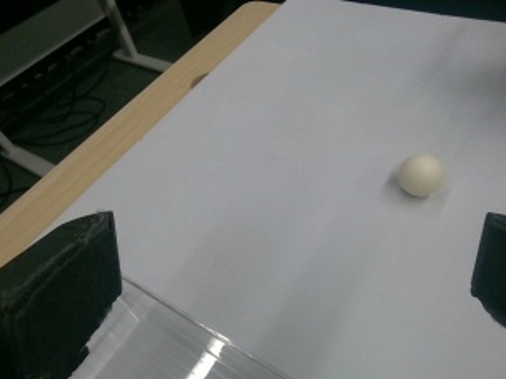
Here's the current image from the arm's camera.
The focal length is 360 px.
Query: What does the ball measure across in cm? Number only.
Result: 4.1
